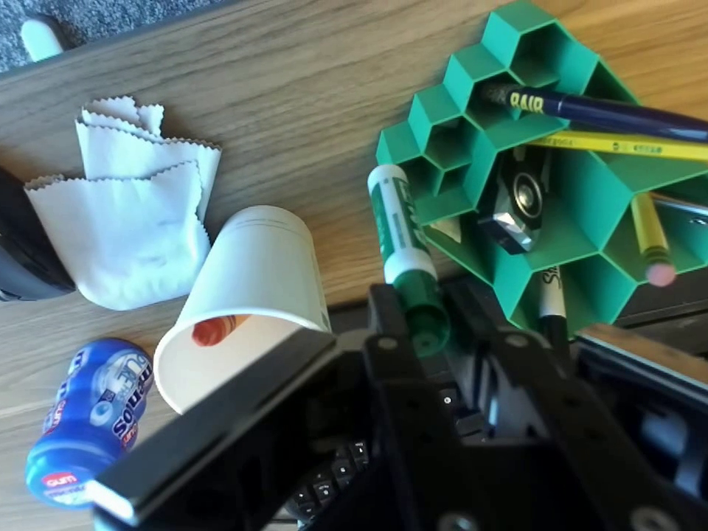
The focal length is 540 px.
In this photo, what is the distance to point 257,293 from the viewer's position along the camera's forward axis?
229 mm

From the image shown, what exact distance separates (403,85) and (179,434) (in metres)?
0.224

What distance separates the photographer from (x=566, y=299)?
0.273 m

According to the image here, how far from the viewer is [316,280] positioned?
275mm

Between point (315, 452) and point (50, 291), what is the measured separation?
0.856 ft

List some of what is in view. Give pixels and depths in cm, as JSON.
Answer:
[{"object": "green holder", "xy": [603, 213], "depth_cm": 23.3}, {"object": "pen", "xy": [400, 220], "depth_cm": 19.3}, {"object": "red-tipped crayon", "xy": [215, 329], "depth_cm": 23.0}]

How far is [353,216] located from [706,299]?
21.8 centimetres

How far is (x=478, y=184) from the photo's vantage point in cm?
24.7

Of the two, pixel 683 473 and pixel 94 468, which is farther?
pixel 94 468

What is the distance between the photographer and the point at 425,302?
0.155m

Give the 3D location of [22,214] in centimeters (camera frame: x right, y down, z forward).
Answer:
(-18.4, -2.9, 29.3)

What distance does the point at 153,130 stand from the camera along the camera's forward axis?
0.275 meters

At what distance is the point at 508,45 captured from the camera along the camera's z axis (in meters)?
0.230

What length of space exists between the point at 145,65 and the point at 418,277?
184 mm

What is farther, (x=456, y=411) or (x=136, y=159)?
(x=456, y=411)

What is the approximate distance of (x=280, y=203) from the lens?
31.1cm

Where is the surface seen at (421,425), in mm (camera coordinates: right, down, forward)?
(11, 27, 91)

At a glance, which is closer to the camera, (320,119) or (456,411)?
(320,119)
